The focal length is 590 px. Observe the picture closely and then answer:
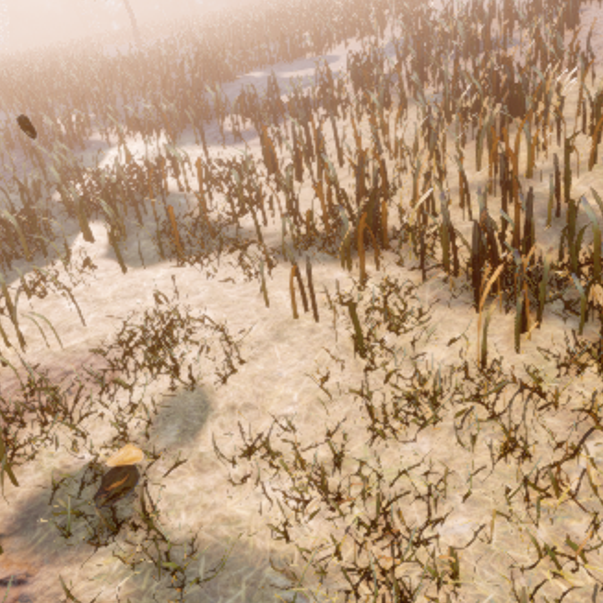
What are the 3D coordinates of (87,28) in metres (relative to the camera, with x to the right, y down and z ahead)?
(-22.85, -29.12, 58.42)

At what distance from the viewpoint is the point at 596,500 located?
4.95 meters

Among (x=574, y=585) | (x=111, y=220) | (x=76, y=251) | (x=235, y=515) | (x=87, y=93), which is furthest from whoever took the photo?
(x=87, y=93)

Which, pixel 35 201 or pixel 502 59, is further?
pixel 502 59

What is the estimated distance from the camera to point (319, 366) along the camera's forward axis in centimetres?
657

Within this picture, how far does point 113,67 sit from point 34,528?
21.6 m

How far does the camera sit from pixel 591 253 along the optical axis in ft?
24.4

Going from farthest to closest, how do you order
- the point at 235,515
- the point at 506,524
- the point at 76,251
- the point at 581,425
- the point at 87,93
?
the point at 87,93
the point at 76,251
the point at 581,425
the point at 235,515
the point at 506,524

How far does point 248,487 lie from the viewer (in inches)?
216

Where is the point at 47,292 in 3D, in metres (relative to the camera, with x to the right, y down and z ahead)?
(-4.06, -0.17, 9.00)

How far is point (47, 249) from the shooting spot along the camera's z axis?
10.5 meters

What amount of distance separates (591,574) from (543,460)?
1.07 metres

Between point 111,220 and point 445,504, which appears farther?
point 111,220

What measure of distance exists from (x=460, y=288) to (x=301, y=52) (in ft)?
61.5

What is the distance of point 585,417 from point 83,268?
7.45 meters

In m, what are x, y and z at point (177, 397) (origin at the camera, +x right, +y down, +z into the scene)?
(-1.44, 1.06, 6.71)

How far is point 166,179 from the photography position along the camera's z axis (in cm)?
1271

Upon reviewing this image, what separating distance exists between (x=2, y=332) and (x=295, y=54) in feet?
61.4

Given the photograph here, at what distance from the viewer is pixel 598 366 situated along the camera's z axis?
599 centimetres

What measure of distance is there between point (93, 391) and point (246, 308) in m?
2.29

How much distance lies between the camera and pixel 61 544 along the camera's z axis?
4943mm

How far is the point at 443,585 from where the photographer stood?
178 inches

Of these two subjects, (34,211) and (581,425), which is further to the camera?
(34,211)
